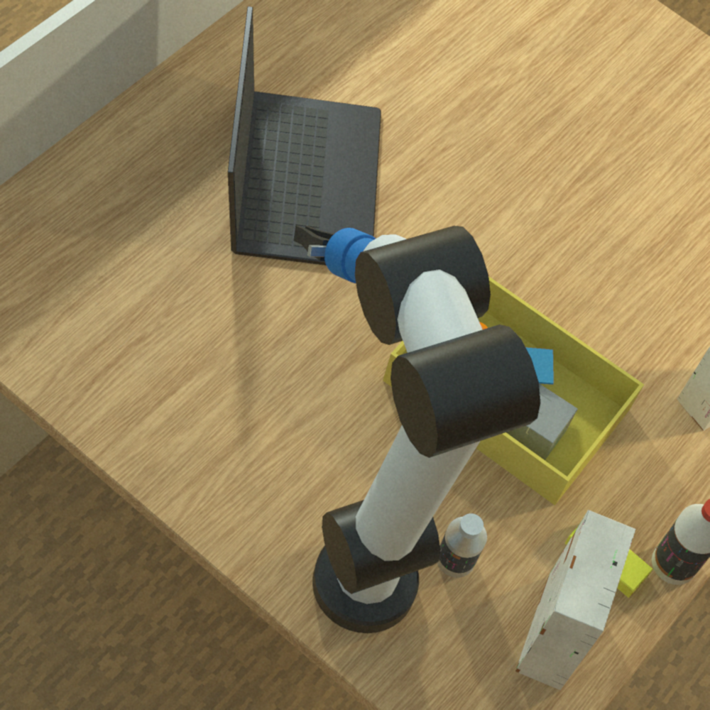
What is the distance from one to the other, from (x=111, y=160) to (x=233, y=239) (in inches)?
9.71

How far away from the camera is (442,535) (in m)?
2.197

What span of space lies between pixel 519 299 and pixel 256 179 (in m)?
0.444

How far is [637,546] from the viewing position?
7.315 ft

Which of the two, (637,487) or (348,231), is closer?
(348,231)

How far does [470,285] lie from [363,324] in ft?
2.048

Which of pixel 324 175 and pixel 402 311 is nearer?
pixel 402 311

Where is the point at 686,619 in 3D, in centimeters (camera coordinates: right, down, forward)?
(64.4, 51.4, 315.4)

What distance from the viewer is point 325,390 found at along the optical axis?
228.8 cm

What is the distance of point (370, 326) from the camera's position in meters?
1.796

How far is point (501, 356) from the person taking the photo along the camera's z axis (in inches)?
62.46

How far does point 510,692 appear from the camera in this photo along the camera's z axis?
2.096 m

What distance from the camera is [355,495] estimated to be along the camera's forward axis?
7.251 feet

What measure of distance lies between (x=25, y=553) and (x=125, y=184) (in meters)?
0.919

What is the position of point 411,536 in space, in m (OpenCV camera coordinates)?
(0.066, 0.212, 1.898)

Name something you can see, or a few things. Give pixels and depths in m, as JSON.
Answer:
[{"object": "bottle", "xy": [462, 545], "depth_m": 2.098}]

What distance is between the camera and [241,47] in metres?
2.591

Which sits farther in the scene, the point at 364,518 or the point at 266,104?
the point at 266,104
